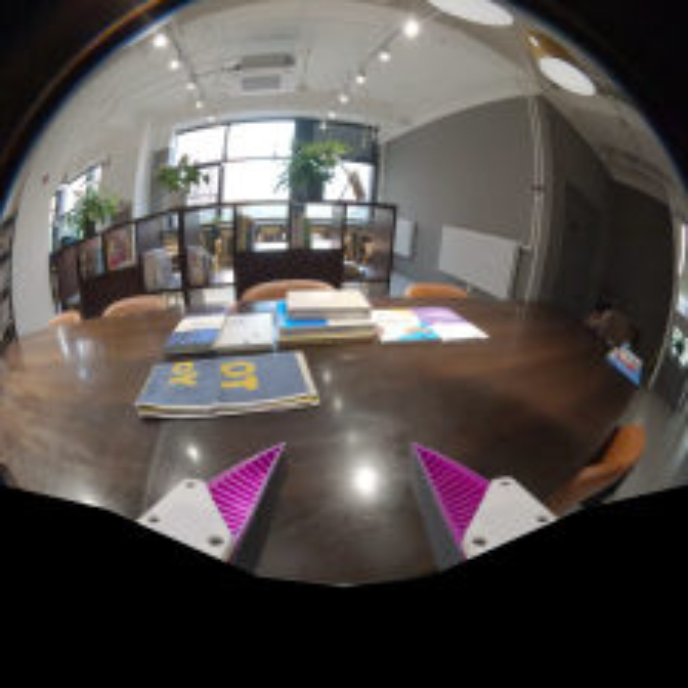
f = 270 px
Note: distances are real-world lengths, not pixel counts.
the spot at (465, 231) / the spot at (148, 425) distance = 369 centimeters
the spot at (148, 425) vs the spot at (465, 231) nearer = the spot at (148, 425)
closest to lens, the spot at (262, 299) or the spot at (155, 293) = the spot at (262, 299)
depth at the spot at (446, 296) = 124 centimeters
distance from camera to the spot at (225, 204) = 147 centimeters
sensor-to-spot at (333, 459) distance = 38 centimeters
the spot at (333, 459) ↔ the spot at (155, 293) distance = 191 centimeters
